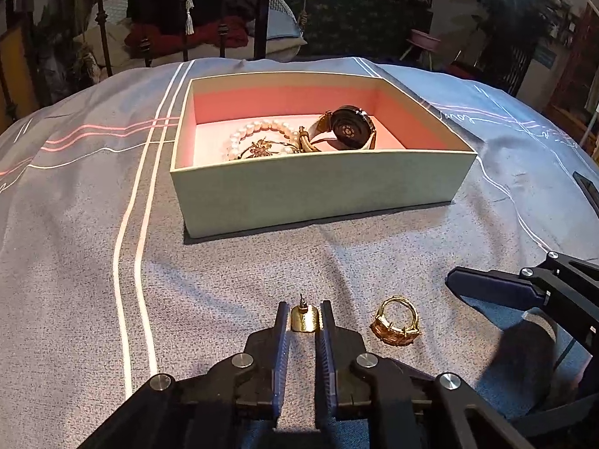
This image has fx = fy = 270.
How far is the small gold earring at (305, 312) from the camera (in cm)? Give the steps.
Physical size ≈ 1.5 cm
Opposite edges: (305, 300), (305, 333)
Size in the image = 333 - 300 = 33 px
Depth = focal length * physical size / size in the image = 270 * 1.5 / 33 = 12.3 cm
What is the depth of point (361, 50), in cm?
214.3
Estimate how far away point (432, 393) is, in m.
0.064
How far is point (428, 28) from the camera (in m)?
2.178
